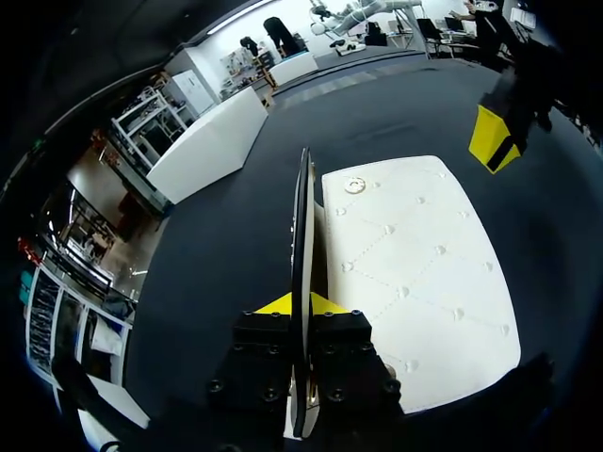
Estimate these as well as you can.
Please tell me whether pixel [216, 182] or pixel [249, 310] is farther from the camera.
Answer:
Pixel [216, 182]
Measure the straight-line distance from pixel [249, 310] to pixel [216, 182].
Answer:
15.5 inches
I'm checking: pixel [189, 256] further than 20 inches from the camera? True or false?
Answer:
False
How much farther off is pixel [135, 170] than pixel [211, 365]?
Answer:
77.8 inches
Work out how far pixel [135, 170] is from pixel [211, 365].
Answer:
128.6 inches
Pixel [297, 146]: more than 8 inches from the lens or not? True or false?
Answer:
True
How much distance separates the camera from pixel [137, 189]?
Answer:
93.9 inches
